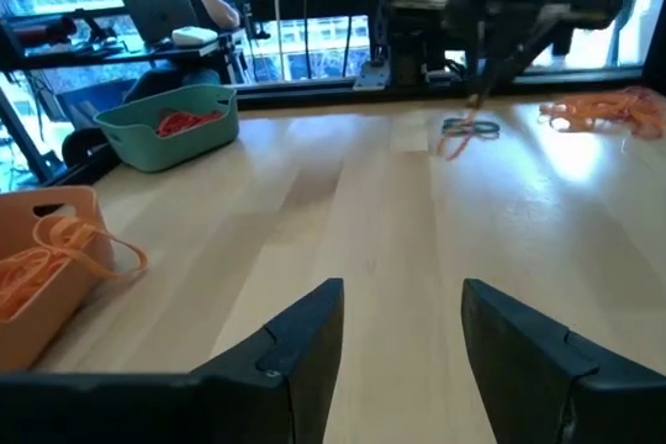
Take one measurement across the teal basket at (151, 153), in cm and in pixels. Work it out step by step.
True size: about 14.2 cm
Edge pixels: (113, 146), (236, 110)
Size in pixels = sqrt((236 - 113)^2 + (146 - 110)^2) = 128 px
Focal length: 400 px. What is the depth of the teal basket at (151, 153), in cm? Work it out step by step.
Depth = focal length * true size / size in pixels = 400 * 14.2 / 128 = 44.4 cm
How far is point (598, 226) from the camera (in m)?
0.300
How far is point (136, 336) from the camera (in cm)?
24.6
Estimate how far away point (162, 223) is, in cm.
35.6
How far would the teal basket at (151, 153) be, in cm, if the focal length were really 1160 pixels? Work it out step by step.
Depth = focal length * true size / size in pixels = 1160 * 14.2 / 128 = 128.7 cm
